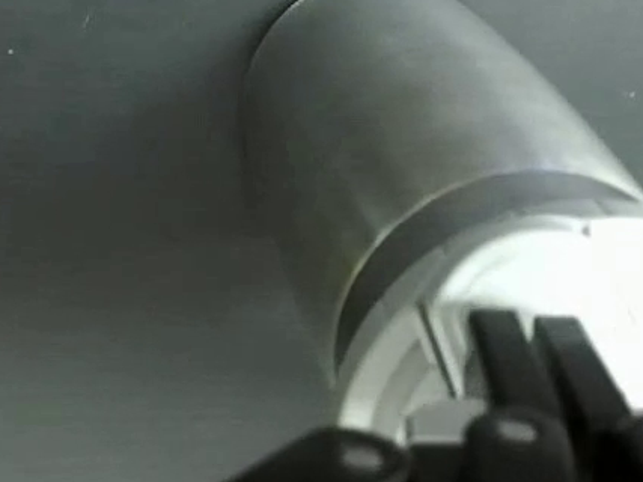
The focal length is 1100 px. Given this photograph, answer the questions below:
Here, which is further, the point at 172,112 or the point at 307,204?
the point at 172,112

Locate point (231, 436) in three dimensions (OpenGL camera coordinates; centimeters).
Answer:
(-3.7, -8.1, -45.7)

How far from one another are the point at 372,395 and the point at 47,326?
0.27m

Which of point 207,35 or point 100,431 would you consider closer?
point 207,35

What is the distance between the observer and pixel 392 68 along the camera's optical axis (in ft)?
0.92

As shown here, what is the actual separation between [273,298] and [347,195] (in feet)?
0.65

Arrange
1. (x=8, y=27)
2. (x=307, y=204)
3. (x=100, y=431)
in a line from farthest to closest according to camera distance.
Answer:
(x=100, y=431)
(x=8, y=27)
(x=307, y=204)

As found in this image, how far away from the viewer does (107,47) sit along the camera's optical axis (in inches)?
15.41

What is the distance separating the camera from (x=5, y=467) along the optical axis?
1.480 ft

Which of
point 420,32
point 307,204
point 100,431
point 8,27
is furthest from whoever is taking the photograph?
point 100,431

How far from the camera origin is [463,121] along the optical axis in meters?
0.24

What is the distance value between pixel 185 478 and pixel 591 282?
0.31 metres

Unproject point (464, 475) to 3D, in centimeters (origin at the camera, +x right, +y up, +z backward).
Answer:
(1.6, -2.6, -12.0)

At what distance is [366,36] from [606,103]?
5.61 inches

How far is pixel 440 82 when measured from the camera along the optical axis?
26.2 centimetres

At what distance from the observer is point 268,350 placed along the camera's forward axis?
0.44m

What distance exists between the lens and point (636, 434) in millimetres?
128

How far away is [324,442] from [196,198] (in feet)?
0.99

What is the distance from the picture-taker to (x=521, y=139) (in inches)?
8.97

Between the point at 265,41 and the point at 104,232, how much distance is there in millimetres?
96

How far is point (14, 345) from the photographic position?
431mm

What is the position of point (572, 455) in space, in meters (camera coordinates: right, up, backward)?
(0.029, -0.025, -0.125)
